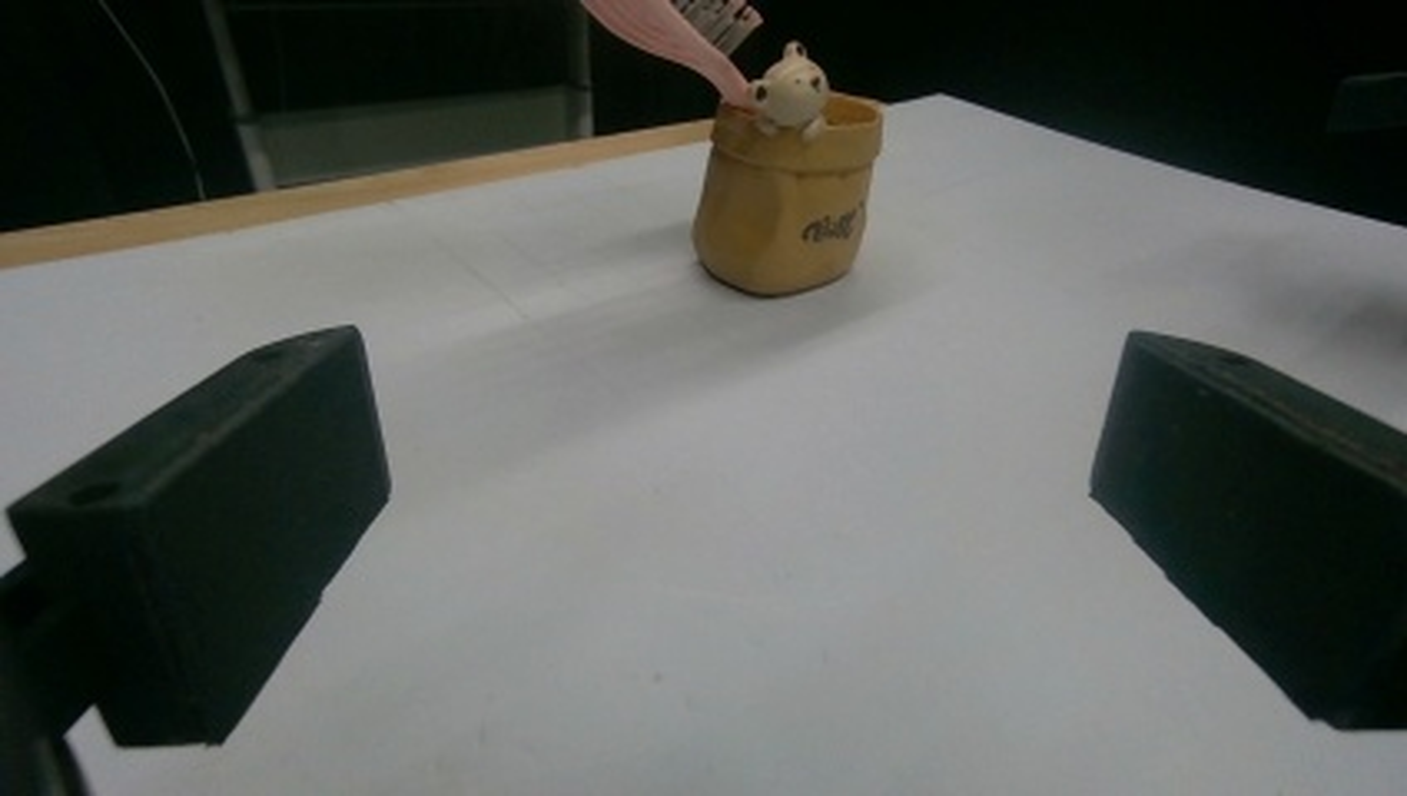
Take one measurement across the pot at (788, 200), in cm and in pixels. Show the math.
True span ~ 7.4 cm
Opposite edges: (765, 297), (797, 131)
Span in pixels = sqrt((797 - 765)**2 + (297 - 131)**2) = 169 px
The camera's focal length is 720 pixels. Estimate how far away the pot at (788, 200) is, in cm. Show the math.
Depth = focal length * true span / span in pixels = 720 * 7.4 / 169 = 31.5 cm
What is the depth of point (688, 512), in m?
0.222
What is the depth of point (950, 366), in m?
0.303
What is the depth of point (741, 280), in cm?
33.4
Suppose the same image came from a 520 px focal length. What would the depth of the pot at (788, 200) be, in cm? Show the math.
Depth = focal length * true span / span in pixels = 520 * 7.4 / 169 = 22.8 cm
